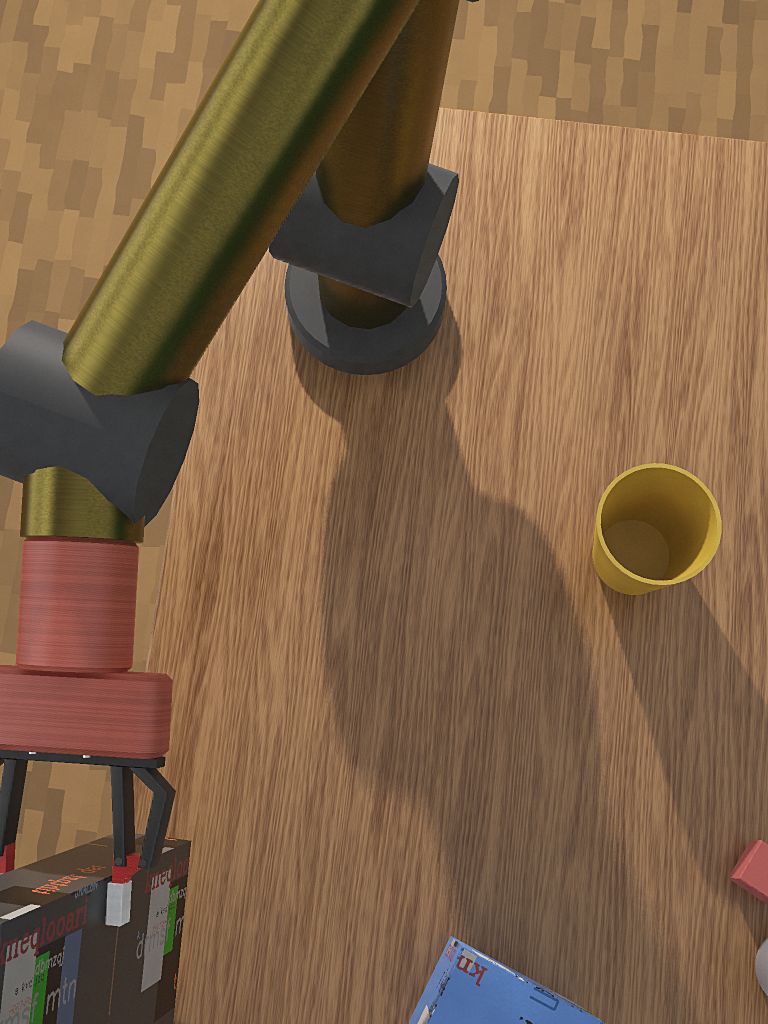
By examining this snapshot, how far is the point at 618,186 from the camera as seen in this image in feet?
3.798

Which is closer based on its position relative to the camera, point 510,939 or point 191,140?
point 191,140

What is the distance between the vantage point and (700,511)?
3.301 ft

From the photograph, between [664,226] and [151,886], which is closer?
[151,886]

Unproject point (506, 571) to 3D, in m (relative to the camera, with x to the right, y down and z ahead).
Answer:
(0.093, 0.045, 1.079)

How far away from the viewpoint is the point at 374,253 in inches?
37.16

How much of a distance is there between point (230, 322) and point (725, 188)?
418 millimetres

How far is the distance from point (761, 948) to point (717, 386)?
0.423 metres

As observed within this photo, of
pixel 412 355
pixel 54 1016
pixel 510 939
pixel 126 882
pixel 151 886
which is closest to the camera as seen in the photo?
pixel 54 1016

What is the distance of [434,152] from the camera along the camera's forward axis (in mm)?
1164

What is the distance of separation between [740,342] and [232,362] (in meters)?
0.403

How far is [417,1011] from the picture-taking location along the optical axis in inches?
38.16

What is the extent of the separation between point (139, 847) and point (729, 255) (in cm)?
64.8

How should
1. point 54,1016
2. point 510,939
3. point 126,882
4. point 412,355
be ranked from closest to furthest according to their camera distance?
point 54,1016 < point 126,882 < point 510,939 < point 412,355

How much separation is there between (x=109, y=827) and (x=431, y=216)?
44.76 inches

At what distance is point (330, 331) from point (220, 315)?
27.4cm

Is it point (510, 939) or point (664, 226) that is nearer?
point (510, 939)

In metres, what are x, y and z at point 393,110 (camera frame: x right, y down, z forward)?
(0.006, -0.240, 0.847)

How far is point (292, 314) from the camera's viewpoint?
109.4 centimetres

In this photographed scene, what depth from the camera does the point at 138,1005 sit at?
2.935 ft

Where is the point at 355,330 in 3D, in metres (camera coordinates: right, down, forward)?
(-0.022, -0.139, 1.088)

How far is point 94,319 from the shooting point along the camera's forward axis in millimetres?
812

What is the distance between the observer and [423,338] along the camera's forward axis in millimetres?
1090
